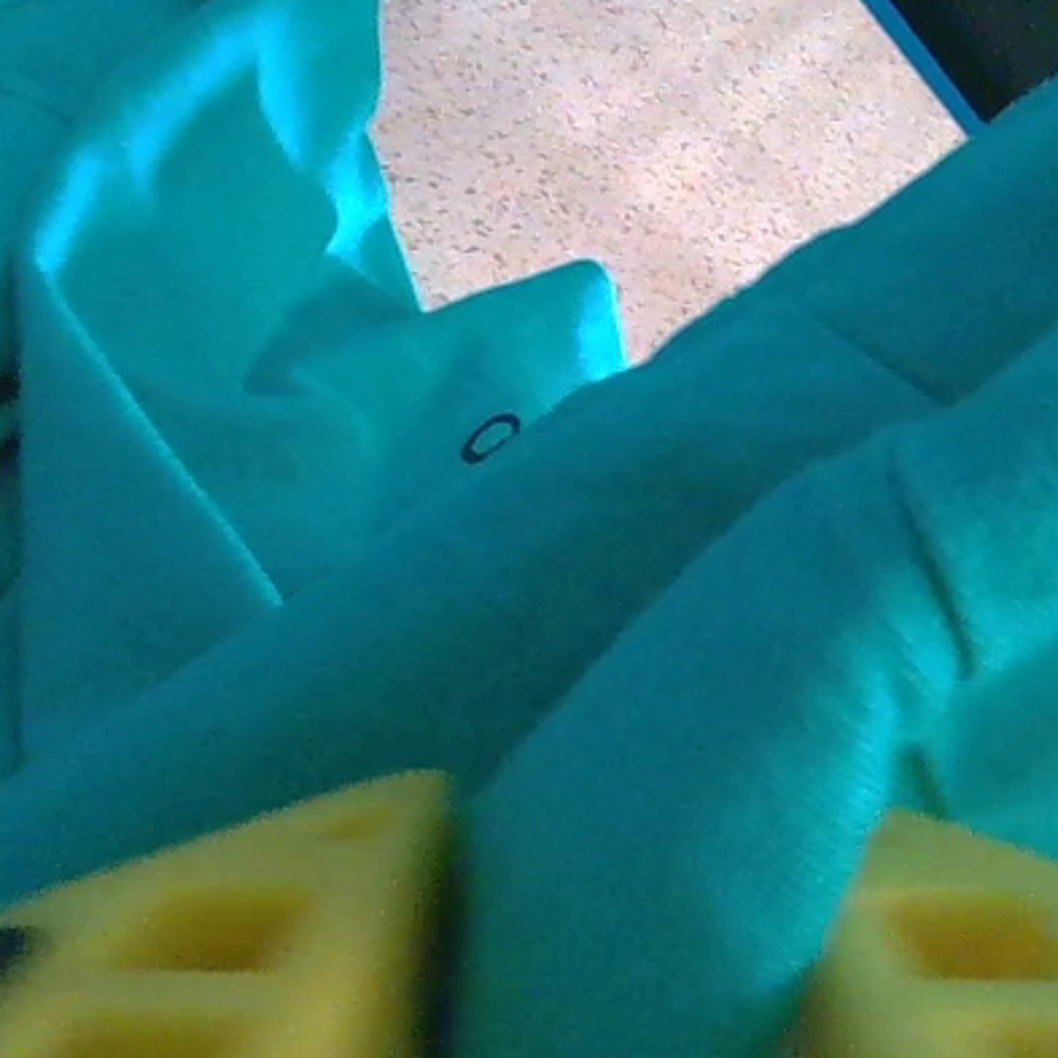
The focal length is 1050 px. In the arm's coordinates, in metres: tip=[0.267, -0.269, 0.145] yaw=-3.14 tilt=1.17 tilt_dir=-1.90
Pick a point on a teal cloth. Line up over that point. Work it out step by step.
Teal cloth: pixel (144, 531)
Spot straight below the gripper: (598, 827)
Error right in the picture ≈ -0.035 m
Error up in the picture ≈ 0.040 m
Picture right, in the arm's axes = (cos(yaw), sin(yaw)) = (cos(-3.14), sin(-3.14)) = (-1.000, -0.002)
Picture up, in the arm's axes = (-sin(yaw), cos(yaw)) = (0.002, -1.000)
Move = error right · picture right + error up · picture up = -0.035 · (-1.000, -0.002) + 0.040 · (0.002, -1.000) = (0.035, -0.040) m
New position = tip + move = (0.267, -0.269) + (0.035, -0.040) = (0.302, -0.309) m
Distance to move = √(0.035² + (-0.040)²) = 0.053 m
Already lined up (within 0.02 m)? 0.053 ≥ 0.02, so no
